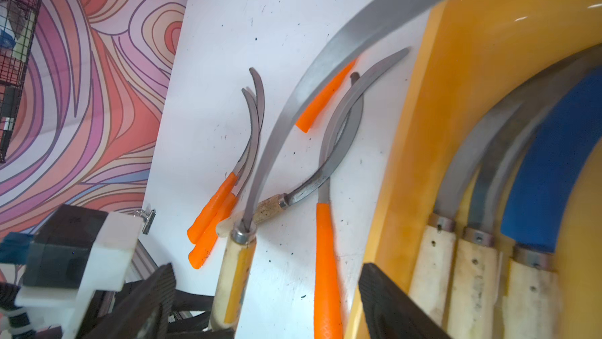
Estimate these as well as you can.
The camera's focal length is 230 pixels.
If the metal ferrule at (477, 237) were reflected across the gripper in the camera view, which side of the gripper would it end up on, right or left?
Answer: Left
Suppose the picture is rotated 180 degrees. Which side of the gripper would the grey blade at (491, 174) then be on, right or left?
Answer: Left
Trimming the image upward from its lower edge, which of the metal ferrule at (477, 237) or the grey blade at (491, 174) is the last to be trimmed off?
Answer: The grey blade
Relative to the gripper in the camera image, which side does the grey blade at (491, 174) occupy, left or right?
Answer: Right
